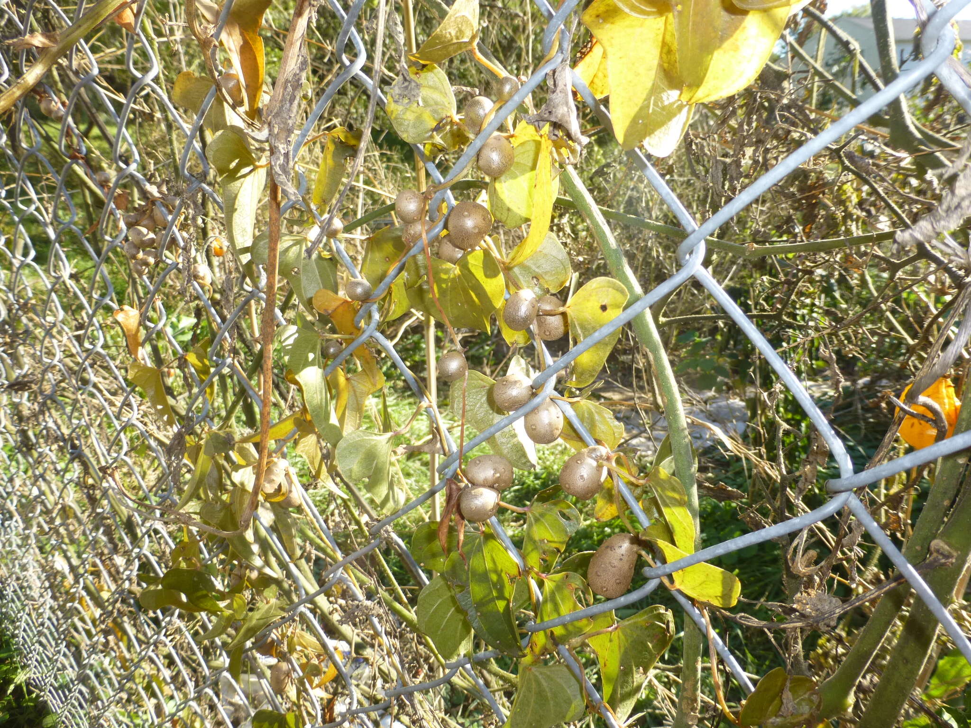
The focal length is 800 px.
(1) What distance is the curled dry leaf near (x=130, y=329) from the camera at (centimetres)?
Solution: From where the picture was taken, the curled dry leaf near (x=130, y=329) is about 25.5 cm away.
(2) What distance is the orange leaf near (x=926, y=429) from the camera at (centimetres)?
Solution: From where the picture was taken, the orange leaf near (x=926, y=429) is about 21.4 cm away.
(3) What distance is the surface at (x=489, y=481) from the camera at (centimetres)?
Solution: From where the picture was taken, the surface at (x=489, y=481) is about 15.2 cm away.
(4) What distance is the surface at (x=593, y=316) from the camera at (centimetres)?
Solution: From where the picture was taken, the surface at (x=593, y=316) is about 14.5 cm away.
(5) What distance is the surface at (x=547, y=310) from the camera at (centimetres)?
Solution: From where the picture was taken, the surface at (x=547, y=310) is about 14.9 cm away.
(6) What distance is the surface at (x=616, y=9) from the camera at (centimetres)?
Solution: From where the picture was taken, the surface at (x=616, y=9) is about 11.6 cm away.
